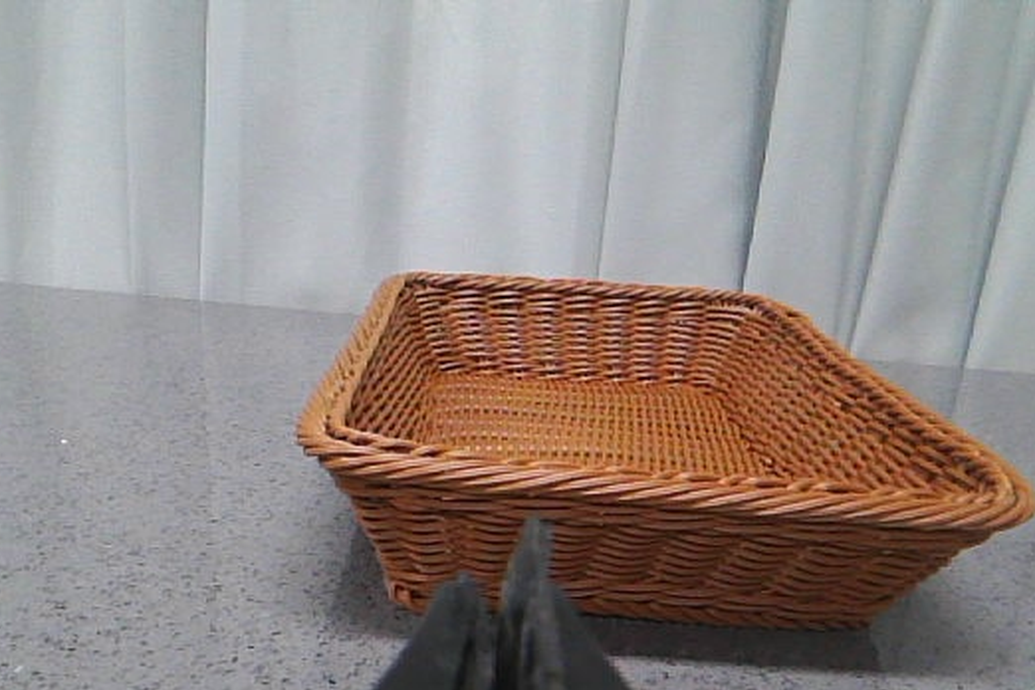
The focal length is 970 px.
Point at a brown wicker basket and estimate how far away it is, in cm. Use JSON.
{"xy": [667, 494], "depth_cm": 29.1}
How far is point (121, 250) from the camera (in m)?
0.778
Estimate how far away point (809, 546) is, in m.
0.304
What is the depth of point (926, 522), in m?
0.294
